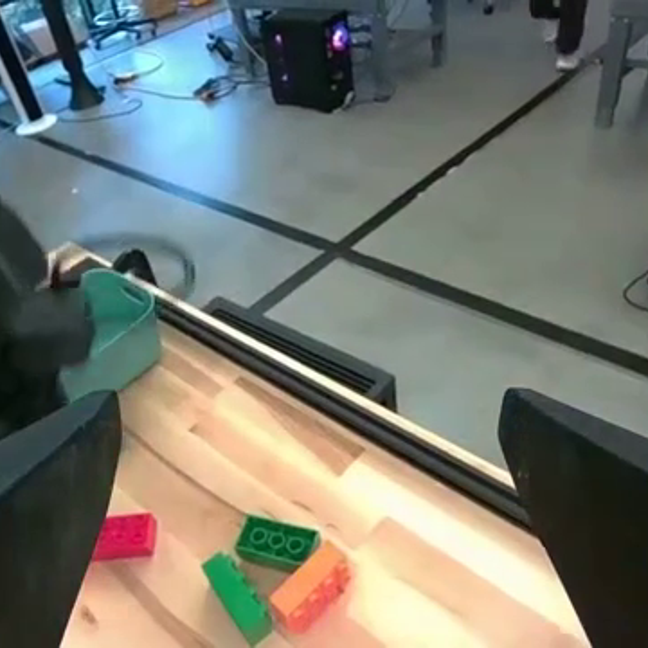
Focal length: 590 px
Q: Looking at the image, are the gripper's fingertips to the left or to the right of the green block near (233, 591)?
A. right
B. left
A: A
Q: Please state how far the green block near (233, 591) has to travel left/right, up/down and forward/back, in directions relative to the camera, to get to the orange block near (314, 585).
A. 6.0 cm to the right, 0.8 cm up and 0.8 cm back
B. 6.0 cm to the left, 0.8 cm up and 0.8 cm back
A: A
